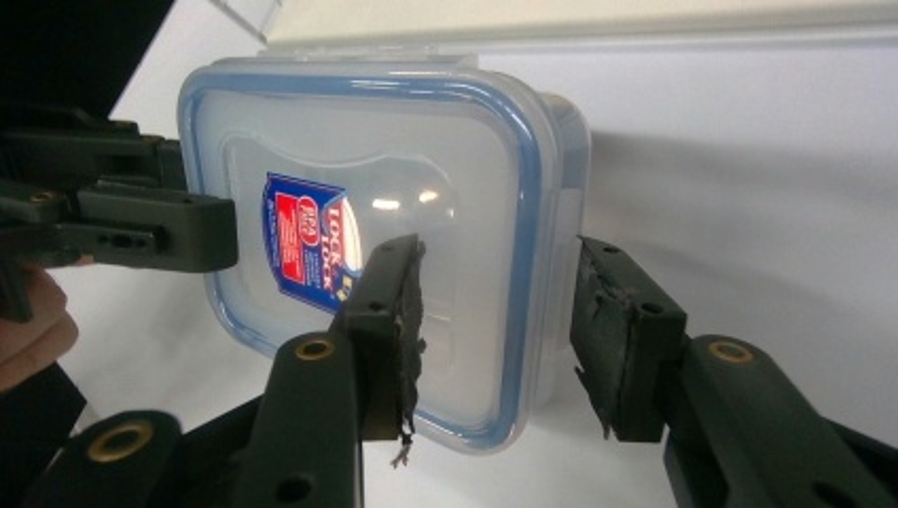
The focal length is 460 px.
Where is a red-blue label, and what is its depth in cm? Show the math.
Position in the image: (308, 255)
Opposite edges: (311, 183), (311, 303)
Size in pixels = 303 − 183 = 120 px
Real size ≈ 3.1 cm
Depth = focal length × real size ÷ size in pixels = 460 × 3.1 ÷ 120 = 11.9 cm
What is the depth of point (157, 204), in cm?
12.8
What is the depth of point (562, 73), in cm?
18.9
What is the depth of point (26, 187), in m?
0.13
